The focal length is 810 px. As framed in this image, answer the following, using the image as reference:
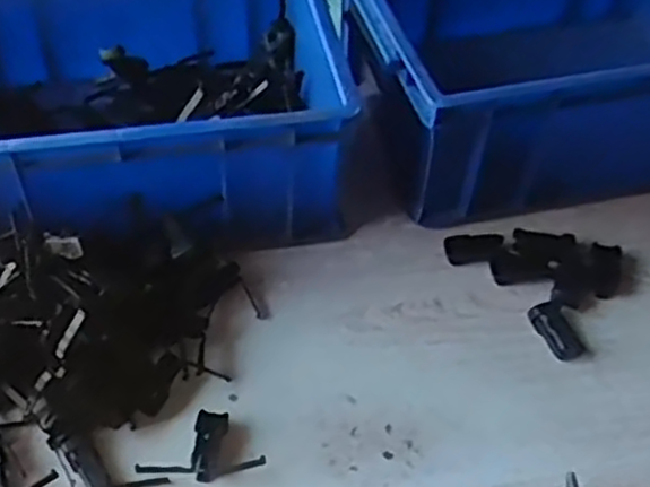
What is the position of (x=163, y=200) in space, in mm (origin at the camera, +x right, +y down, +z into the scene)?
(-120, -31, 603)

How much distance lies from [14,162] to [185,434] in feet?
0.719

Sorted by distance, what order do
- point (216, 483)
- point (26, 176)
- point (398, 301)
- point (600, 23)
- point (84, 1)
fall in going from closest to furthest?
point (216, 483) → point (26, 176) → point (398, 301) → point (84, 1) → point (600, 23)

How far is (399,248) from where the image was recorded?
0.672 meters

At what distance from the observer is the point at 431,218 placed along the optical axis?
0.681 metres

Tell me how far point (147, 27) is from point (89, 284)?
0.326 metres

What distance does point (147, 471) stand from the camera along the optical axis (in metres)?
0.499

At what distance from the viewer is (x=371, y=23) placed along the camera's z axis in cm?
67.9

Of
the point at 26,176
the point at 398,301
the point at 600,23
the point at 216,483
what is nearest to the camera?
the point at 216,483

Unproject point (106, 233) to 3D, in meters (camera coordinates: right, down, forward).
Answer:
(-0.164, -0.008, 0.604)

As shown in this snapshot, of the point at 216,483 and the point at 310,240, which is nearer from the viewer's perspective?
the point at 216,483

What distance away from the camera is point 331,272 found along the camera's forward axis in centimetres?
64.3

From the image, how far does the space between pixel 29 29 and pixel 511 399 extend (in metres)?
0.528

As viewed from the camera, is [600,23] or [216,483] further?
[600,23]

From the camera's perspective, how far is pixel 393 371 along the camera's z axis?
57.9 centimetres

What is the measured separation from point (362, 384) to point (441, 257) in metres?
0.139

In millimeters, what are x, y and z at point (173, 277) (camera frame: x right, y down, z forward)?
(-115, 26, 612)

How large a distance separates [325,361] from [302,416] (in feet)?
0.170

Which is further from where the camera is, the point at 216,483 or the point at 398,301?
the point at 398,301

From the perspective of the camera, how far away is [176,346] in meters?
0.568

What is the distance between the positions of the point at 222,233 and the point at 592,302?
0.284 m

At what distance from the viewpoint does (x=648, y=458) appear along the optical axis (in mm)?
545

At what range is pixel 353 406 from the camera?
55.6cm
